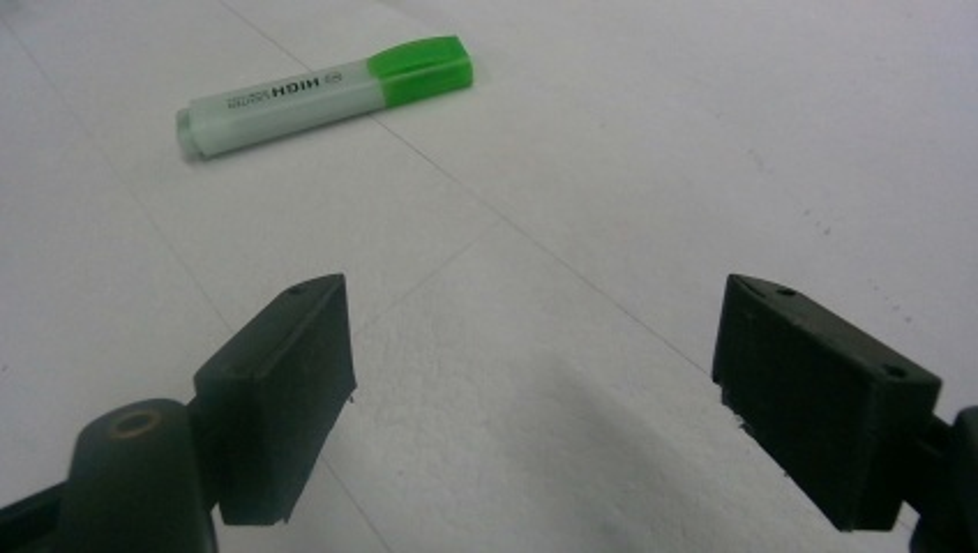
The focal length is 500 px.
> Is the highlighter at pixel column 231, row 120's width bigger than 4 cm? Write 1 for yes and 0 for no.
0
> What is the real-world size of the highlighter at pixel column 231, row 120 at its longest, in centimetres?
11.9 cm end to end.
> distance camera the highlighter at pixel column 231, row 120
I need it in centimetres.
Approximately 19.6 cm.
